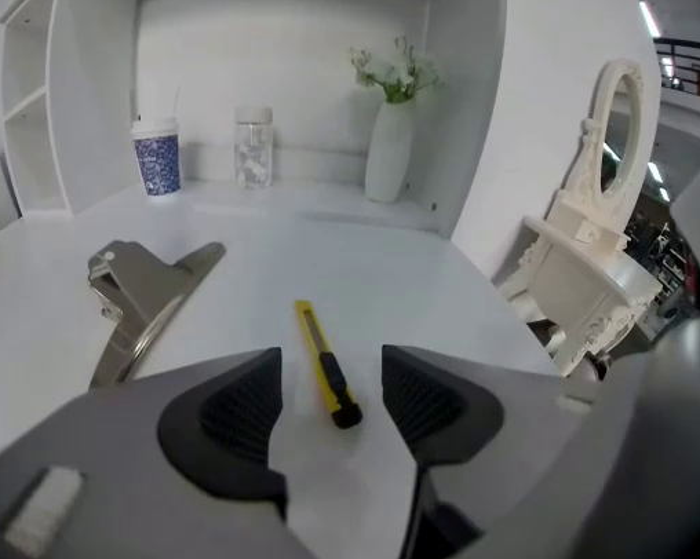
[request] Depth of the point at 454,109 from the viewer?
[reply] 25.2 cm
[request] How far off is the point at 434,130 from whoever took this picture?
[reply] 31.3 cm
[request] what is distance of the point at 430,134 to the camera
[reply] 32.8 cm
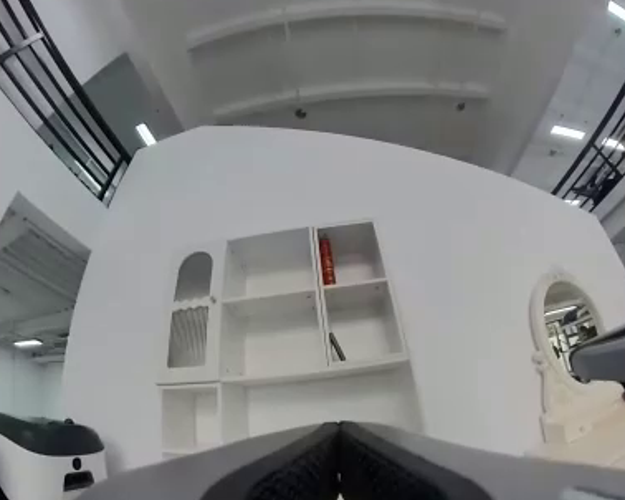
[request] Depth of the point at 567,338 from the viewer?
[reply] 88.7 cm
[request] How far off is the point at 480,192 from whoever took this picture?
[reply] 152.3 cm
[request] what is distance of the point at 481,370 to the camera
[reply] 89.6 cm
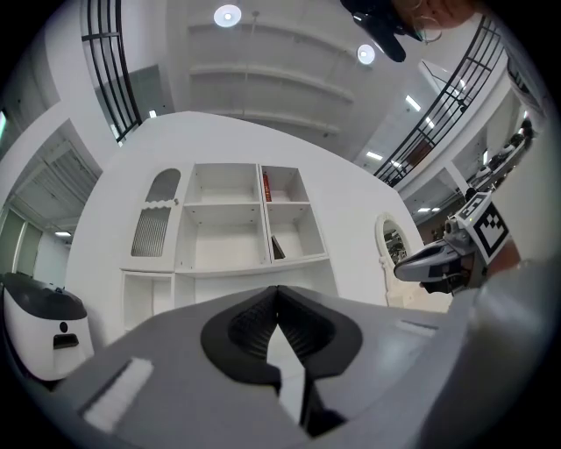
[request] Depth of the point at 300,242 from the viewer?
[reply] 88.6 cm
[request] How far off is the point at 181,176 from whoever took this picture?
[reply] 63.9 cm
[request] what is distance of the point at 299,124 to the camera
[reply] 386.2 cm
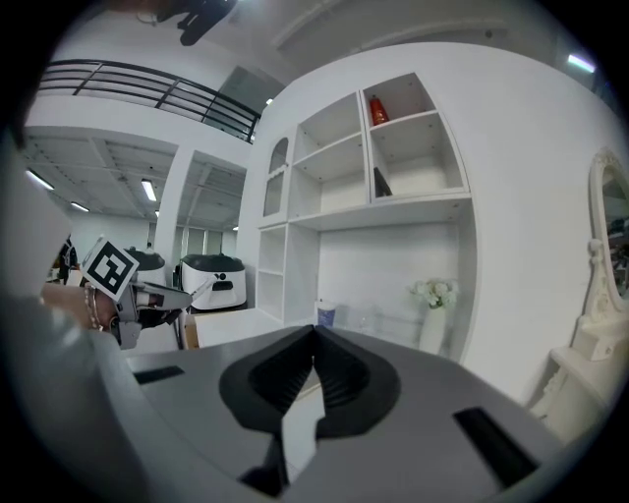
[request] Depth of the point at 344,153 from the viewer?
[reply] 60.1 cm
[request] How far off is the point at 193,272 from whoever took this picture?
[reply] 90.8 cm
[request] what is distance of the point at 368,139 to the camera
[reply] 45.1 cm
